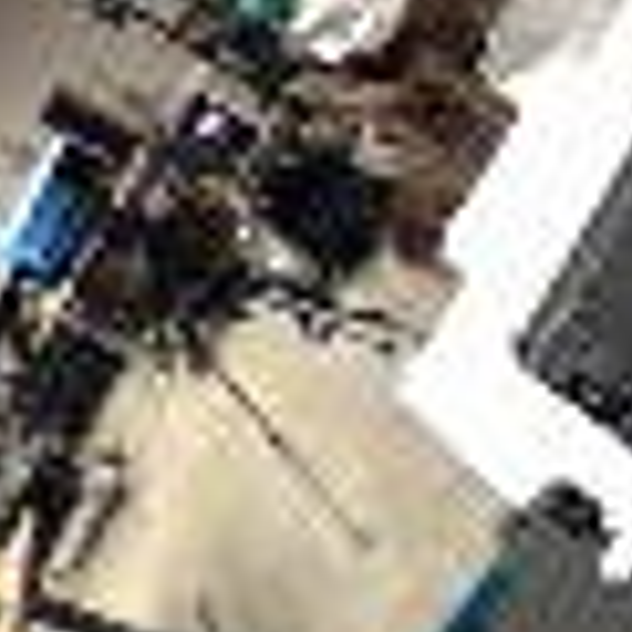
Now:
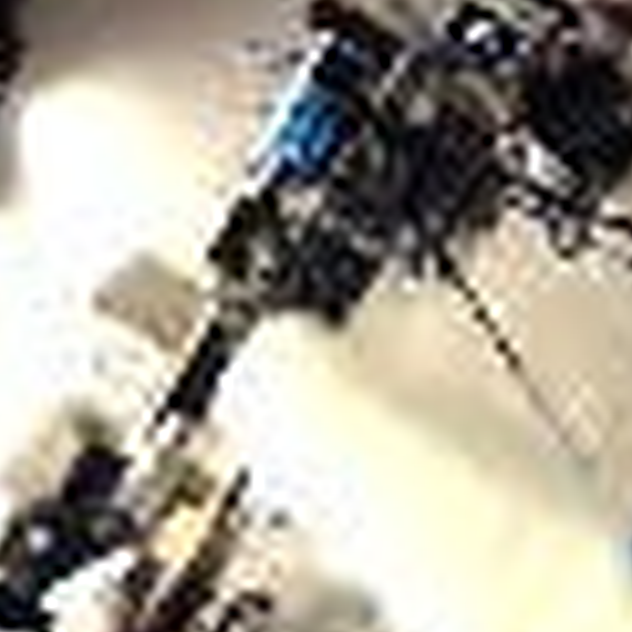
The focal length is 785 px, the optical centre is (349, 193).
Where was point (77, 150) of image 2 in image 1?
out of view
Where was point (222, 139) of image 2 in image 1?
out of view
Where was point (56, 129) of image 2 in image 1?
out of view
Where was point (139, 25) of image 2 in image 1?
out of view
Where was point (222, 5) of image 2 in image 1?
out of view
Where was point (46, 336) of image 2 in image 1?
out of view
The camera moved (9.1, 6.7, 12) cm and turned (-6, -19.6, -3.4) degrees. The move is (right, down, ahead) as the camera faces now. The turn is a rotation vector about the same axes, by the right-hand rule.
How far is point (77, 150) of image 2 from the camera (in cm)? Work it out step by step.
Same point in image 1: out of view, so can't triangulate
Estimated depth: about 663.8 cm
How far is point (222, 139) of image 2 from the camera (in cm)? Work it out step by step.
Same point in image 1: out of view, so can't triangulate
Estimated depth: about 643.0 cm
